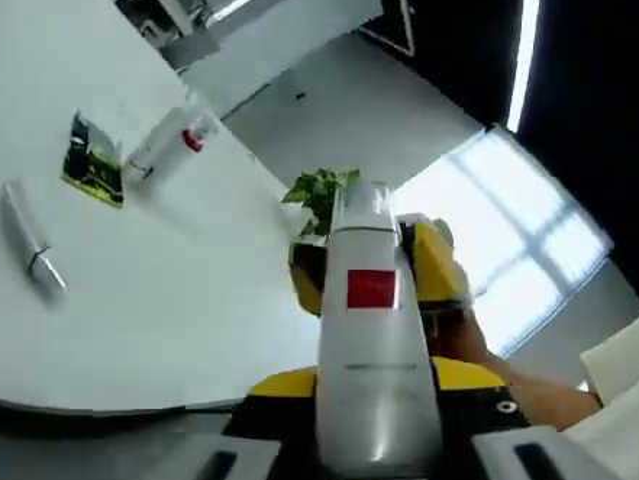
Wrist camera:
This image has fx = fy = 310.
farther from camera: pixel column 557, row 108 than pixel column 134, row 269? Return a boolean.

True

camera to pixel column 368, row 76 distance pls

Around 3.26 m

Guess how far pixel column 268, row 28 is from the lens.

Around 2.41 m

What is the Euclidean distance between pixel column 267, row 58 and pixel column 506, row 400?

Around 3.28 m

Is pixel column 267, row 58 in excess of 5 m from the lens? Return a boolean.

False

